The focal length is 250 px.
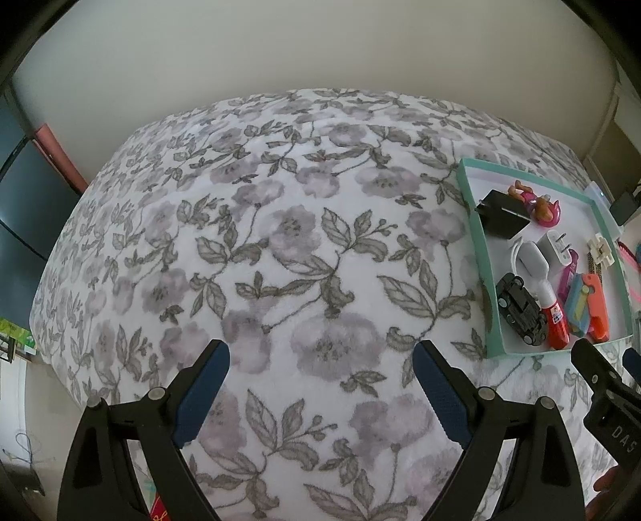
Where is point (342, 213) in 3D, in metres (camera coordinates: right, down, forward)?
(0.025, -0.067, 0.258)

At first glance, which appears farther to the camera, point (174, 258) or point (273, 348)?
point (174, 258)

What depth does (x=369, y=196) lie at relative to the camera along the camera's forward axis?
0.26 meters

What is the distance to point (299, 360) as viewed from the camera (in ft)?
0.65

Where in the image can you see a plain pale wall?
(313, 48)

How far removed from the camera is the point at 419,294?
20.9cm

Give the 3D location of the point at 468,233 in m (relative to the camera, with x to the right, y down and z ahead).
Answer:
(0.160, -0.045, 0.228)

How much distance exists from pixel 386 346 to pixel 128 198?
1.599 ft

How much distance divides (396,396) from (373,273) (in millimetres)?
111

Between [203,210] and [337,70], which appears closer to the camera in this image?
[203,210]

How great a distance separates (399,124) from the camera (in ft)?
1.05

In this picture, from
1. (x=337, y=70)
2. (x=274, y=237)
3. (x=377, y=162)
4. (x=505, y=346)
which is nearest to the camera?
(x=505, y=346)

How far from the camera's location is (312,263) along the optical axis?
23.5cm

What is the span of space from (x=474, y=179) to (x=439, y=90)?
0.29 metres

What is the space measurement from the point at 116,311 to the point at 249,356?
0.695 ft

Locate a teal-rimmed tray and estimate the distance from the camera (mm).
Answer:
(481, 256), 200 mm

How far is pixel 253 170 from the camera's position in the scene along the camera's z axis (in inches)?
12.10

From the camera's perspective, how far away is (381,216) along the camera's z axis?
0.25 m

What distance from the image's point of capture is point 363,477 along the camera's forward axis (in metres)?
0.15
